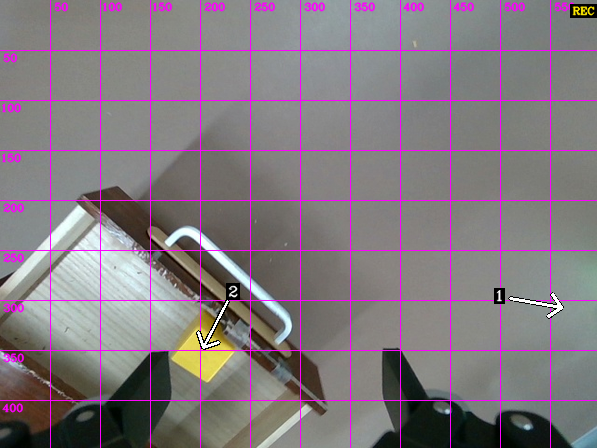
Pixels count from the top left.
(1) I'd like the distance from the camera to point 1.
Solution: About 570 mm
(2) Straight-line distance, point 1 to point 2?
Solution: About 551 mm
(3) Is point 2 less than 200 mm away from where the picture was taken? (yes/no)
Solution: No
